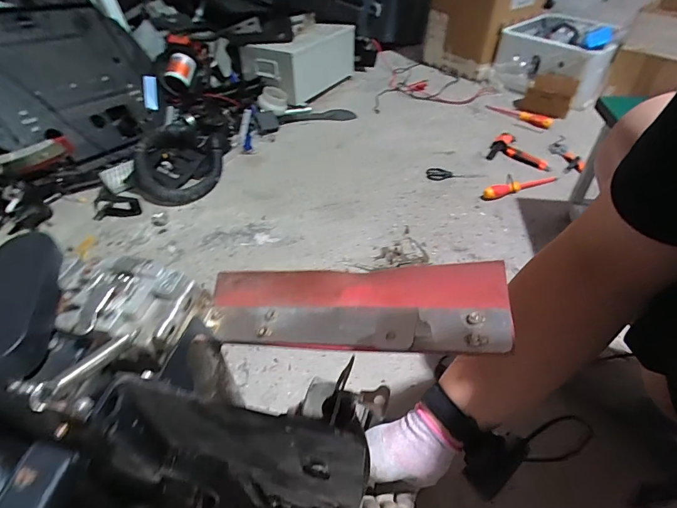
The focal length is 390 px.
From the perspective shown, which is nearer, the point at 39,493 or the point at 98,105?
the point at 39,493

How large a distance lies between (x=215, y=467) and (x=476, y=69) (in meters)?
1.769

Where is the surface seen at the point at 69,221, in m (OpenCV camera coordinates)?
(-0.654, -0.079, 0.955)

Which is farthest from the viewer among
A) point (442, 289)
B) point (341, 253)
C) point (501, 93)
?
point (501, 93)

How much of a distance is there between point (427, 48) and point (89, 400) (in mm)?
1880

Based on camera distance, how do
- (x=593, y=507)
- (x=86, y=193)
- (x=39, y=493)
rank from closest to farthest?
1. (x=39, y=493)
2. (x=593, y=507)
3. (x=86, y=193)

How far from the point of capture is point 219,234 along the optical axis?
3.079ft

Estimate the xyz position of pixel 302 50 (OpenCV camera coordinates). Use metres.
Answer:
(-0.117, -0.658, 1.269)

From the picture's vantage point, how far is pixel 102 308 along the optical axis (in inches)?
11.13

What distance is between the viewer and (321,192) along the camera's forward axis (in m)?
1.048

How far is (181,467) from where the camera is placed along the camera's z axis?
303mm

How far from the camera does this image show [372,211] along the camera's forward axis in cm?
100.3

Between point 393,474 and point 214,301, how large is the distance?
26.4cm

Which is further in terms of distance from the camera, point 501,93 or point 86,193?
point 501,93

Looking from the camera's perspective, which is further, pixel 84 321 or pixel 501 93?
pixel 501 93

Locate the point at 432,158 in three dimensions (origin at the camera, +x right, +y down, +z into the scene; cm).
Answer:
(28.6, -29.0, 119.0)

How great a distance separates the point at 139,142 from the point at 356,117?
67.7cm

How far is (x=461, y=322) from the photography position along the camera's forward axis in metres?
0.241

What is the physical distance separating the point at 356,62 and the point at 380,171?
673 millimetres

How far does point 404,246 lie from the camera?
931 mm

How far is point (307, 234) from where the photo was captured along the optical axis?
37.07 inches

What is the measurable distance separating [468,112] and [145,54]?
41.97 inches

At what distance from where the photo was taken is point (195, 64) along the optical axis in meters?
1.130
